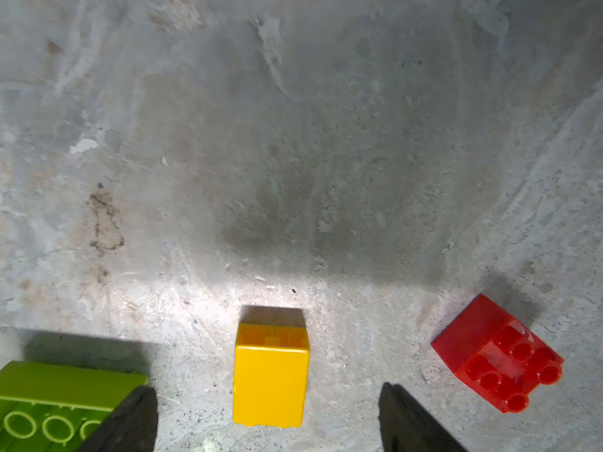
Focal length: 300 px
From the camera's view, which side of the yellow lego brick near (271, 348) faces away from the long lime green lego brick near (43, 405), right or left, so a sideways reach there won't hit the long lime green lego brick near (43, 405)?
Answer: right
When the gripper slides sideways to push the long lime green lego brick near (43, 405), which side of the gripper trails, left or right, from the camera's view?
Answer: right
